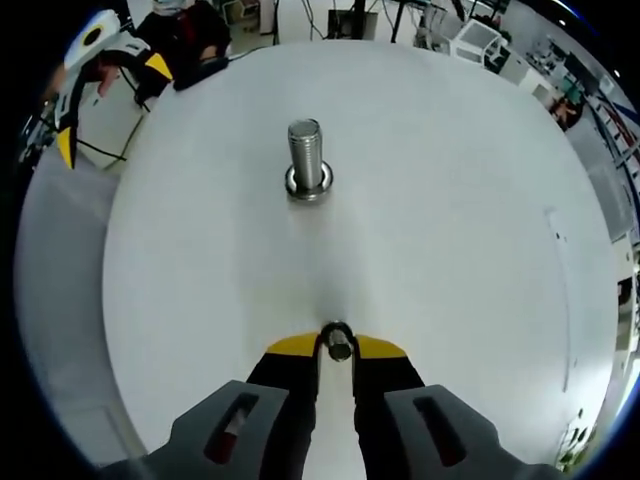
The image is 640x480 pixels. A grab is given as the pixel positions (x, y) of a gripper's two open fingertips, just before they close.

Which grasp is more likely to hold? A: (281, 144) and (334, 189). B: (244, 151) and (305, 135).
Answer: A

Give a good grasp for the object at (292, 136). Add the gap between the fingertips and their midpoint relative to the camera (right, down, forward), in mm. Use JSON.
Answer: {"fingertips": [[277, 165], [338, 158]], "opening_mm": 41, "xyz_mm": [-13, -56, 134]}

